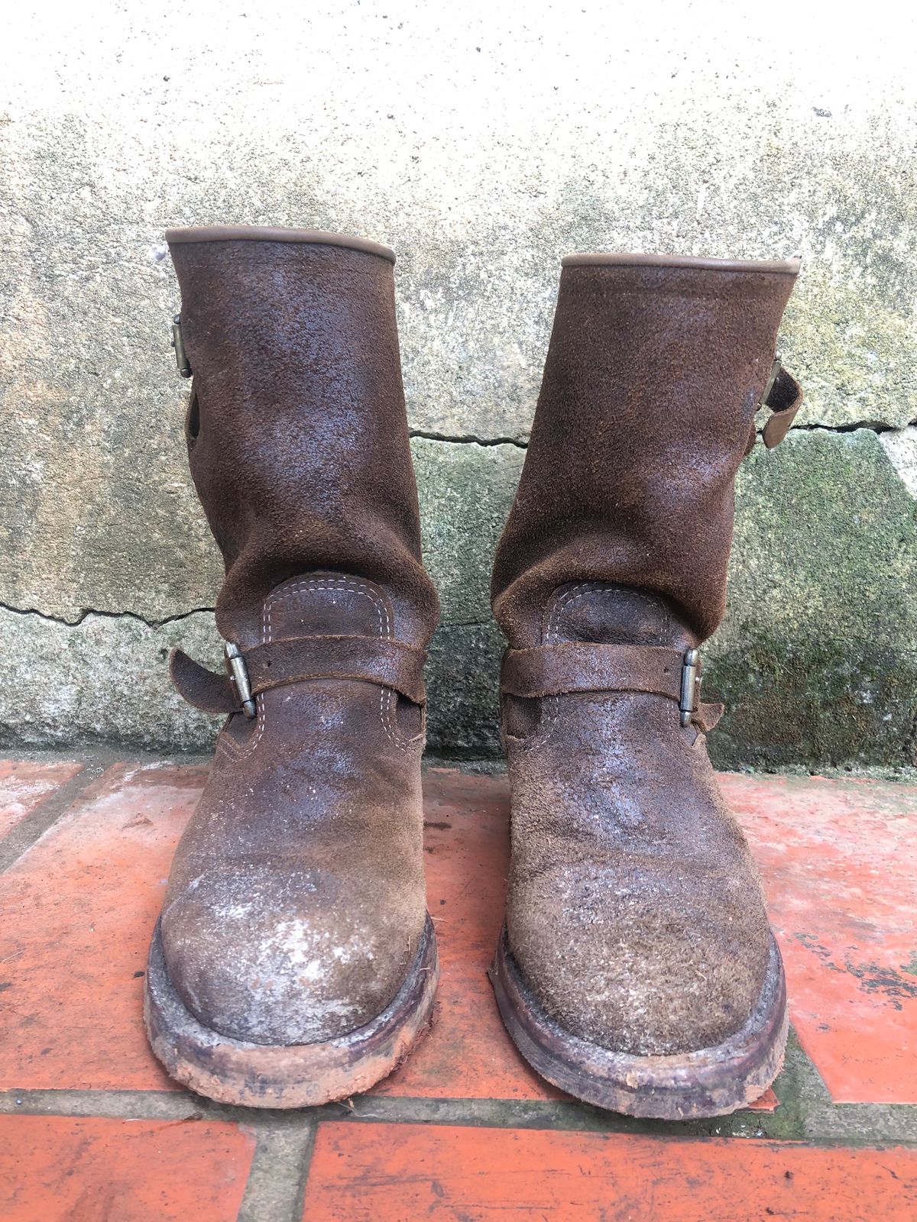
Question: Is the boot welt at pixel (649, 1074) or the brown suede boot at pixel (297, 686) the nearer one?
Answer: The boot welt.

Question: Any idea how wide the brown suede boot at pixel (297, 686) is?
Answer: Roughly 4.4 inches.

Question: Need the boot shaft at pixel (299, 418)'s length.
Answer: Roughly 7.8 inches.

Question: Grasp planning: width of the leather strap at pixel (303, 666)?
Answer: Roughly 0.8 inches.

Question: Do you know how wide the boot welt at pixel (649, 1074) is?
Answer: Roughly 4.1 inches.

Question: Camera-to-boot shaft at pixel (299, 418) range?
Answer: Roughly 22.8 inches.

